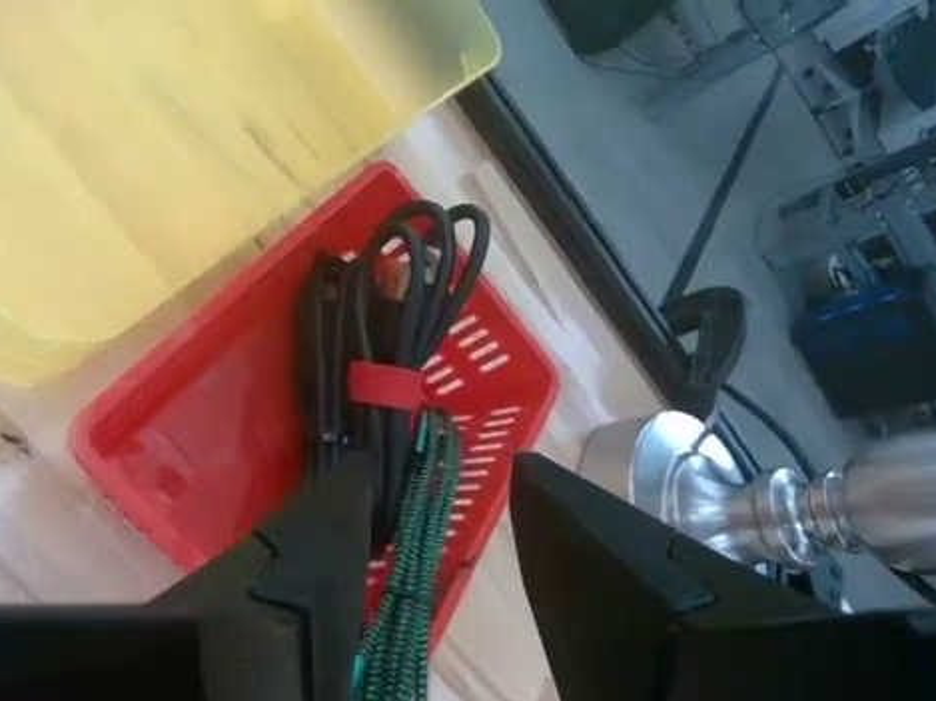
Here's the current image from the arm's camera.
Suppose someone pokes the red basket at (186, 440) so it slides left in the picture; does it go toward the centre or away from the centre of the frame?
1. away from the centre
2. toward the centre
1
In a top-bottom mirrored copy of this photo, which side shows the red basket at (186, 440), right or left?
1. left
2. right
1
